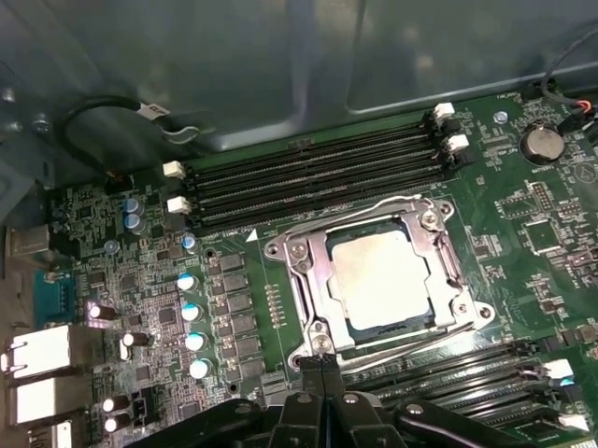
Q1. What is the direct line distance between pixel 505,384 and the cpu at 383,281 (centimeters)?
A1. 7.1

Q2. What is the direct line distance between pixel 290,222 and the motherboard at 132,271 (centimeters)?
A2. 8.5

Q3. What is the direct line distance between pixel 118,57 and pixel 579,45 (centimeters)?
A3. 23.4

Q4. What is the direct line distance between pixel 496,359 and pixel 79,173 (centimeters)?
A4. 22.8

